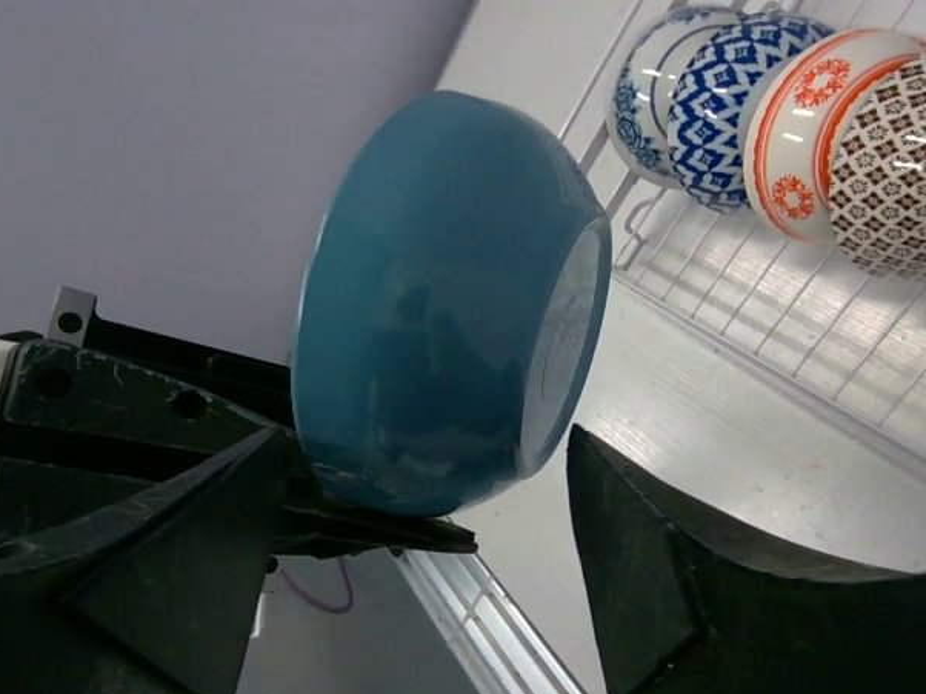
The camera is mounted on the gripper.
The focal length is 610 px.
Looking at the image, the orange-red patterned bowl at pixel (811, 123) is positioned relative to the teal bowl at pixel (449, 308) in this vertical direction: up.
Relative to the blue-and-white bowl at pixel (652, 70), the brown patterned bowl at pixel (888, 170) is on the right in the image.
Given the location of the brown patterned bowl at pixel (888, 170), the move that brings the teal bowl at pixel (449, 308) there in camera terms is 7.9 inches to the right, 3.1 inches up and 5.9 inches forward.
Horizontally, the gripper falls on this side of the rack at pixel (772, 293) in the photo: left
Considering only the image's vertical axis, the way the rack at pixel (772, 293) lies from the brown patterned bowl at pixel (888, 170) is down.
